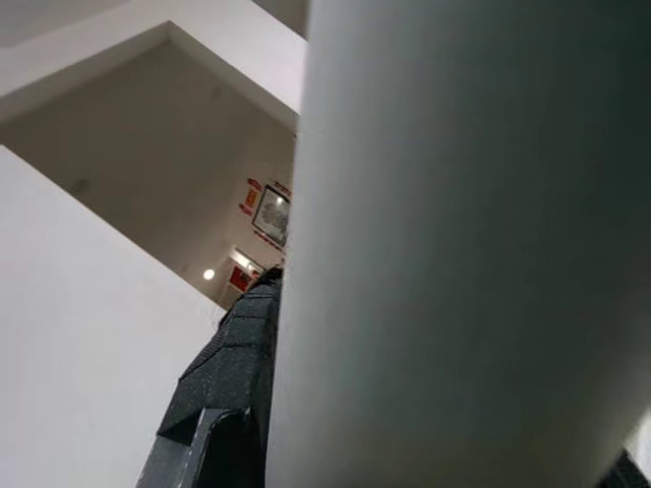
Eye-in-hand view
distance from camera to point (368, 334) (cm)? Round it.

5

dist point (410, 181) to point (518, 58) (cm)? Round it.

2

Say the depth of point (518, 58). (in cm) Round it.

5

Measure point (368, 334) to point (630, 143), straight line. (in cm) Round it.

4

Looking at this photo, what's the depth of point (416, 126) (cm)? Round it.

6

How far are point (372, 122) and point (501, 76) from each other (cm)? Round it.

2

